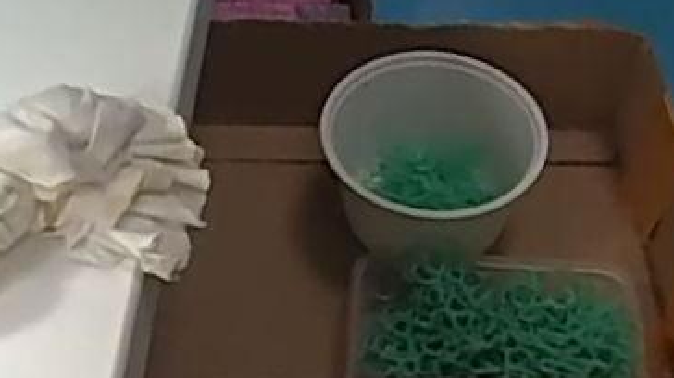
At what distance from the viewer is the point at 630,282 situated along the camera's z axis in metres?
0.69

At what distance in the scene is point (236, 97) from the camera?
2.491 feet

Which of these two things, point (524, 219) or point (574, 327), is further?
point (524, 219)

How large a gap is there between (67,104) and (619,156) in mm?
504

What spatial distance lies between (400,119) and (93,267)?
0.38m

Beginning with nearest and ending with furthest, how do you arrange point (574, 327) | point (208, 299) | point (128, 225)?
point (128, 225) < point (574, 327) < point (208, 299)

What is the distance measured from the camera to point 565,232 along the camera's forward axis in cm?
72.2

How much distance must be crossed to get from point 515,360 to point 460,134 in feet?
0.56

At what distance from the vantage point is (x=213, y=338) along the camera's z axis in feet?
2.26

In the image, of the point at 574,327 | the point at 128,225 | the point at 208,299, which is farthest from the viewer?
the point at 208,299

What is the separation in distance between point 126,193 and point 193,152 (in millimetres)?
30

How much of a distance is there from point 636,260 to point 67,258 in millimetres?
432

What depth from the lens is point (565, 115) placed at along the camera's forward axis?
771 millimetres

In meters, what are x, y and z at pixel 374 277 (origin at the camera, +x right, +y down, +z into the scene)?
(0.023, 0.053, 0.676)

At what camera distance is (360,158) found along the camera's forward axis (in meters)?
0.76

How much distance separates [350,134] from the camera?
747 millimetres

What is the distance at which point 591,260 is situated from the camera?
708mm

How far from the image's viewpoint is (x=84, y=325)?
0.37m

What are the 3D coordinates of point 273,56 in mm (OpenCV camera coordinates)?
(-43, -89, 735)

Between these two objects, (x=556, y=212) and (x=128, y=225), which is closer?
(x=128, y=225)

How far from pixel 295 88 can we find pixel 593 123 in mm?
211

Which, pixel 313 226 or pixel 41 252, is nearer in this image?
pixel 41 252

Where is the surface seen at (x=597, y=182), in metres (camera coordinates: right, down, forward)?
(0.180, -0.005, 0.762)
